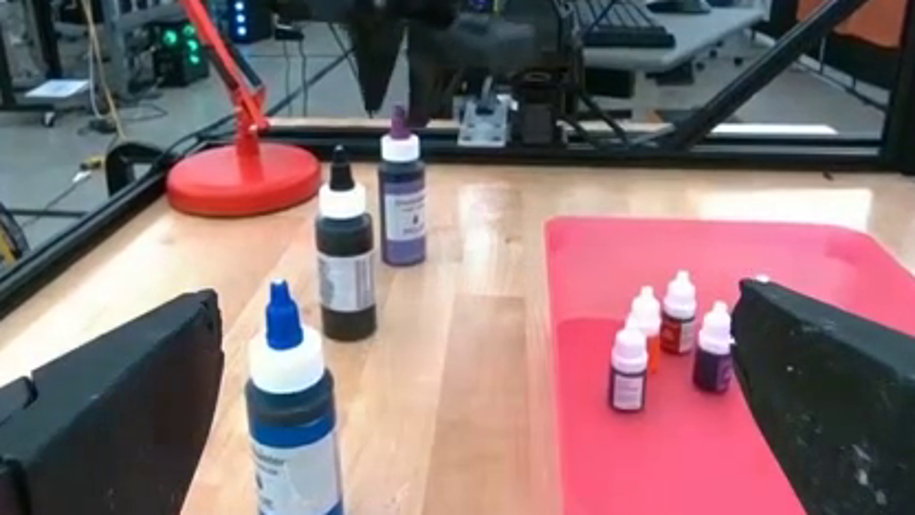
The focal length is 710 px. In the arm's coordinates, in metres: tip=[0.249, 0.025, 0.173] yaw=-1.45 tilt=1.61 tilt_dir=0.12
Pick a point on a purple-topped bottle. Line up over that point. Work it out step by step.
Purple-topped bottle: pixel (401, 194)
Spot straight below the gripper: below the picture
Gap right in the picture ≈ -0.017 m
Gap up in the picture ≈ 0.398 m
Picture right, in the arm's axes = (cos(yaw), sin(yaw)) = (cos(-1.45), sin(-1.45)) = (0.121, -0.993)
Picture up, in the arm's axes = (-sin(yaw), cos(yaw)) = (0.993, 0.121)
Move = gap right · picture right + gap up · picture up = -0.017 · (0.121, -0.993) + 0.398 · (0.993, 0.121) = (0.393, 0.065) m
New position = tip + move = (0.249, 0.025) + (0.393, 0.065) = (0.642, 0.090) m
Distance to move = √(0.393² + 0.065²) = 0.398 m
Lined up already (within 0.02 m)? 0.398 ≥ 0.02, so no
